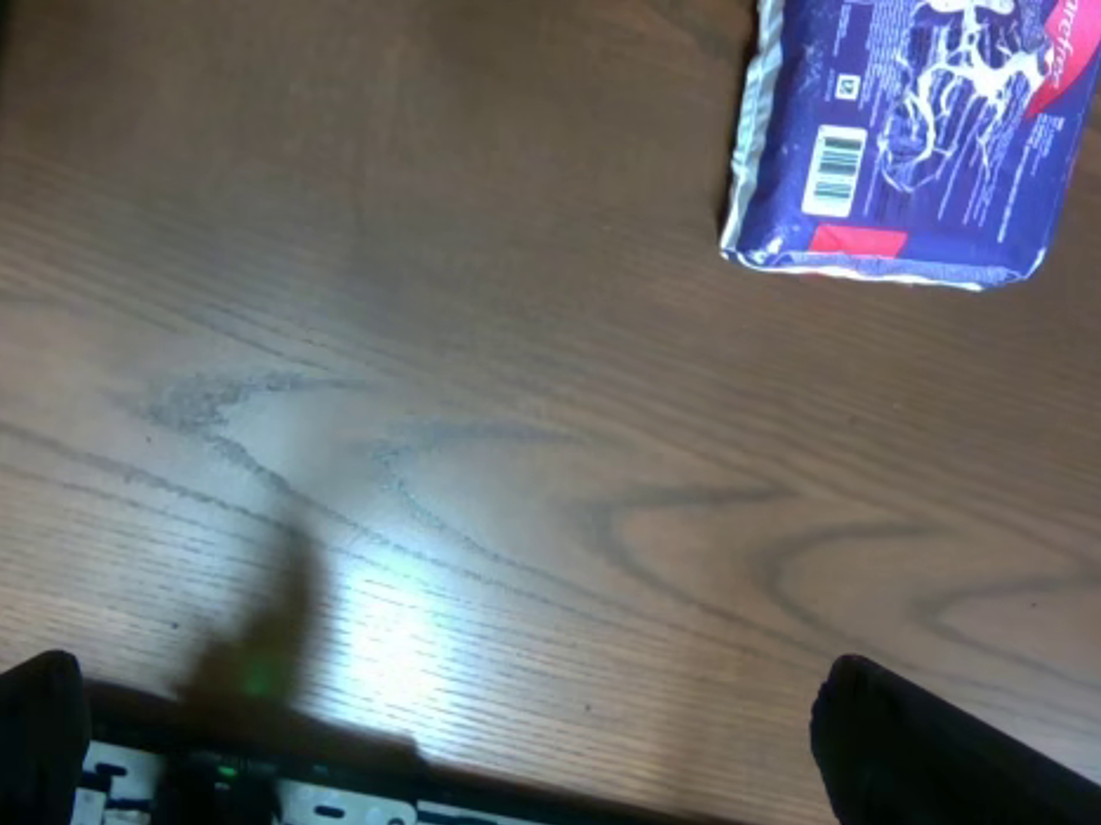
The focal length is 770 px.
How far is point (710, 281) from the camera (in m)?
0.36
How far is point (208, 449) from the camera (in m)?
0.36
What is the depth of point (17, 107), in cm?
32.0
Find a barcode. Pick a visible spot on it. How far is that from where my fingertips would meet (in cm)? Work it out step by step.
Where the fingertips would meet: at (437, 697), depth ≈ 9.5 cm
Barcode: at (842, 140), depth ≈ 29.2 cm
Ahead = object depth - fingertip depth = 29.2 - 9.5 = 19.7 cm
Right of the fingertips ≈ 15.3 cm
Down from the fingertips ≈ -14.4 cm
Distance = √(ahead² + right² + down²) = √(19.7² + 15.3² + (-14.4)²) = 28.8 cm
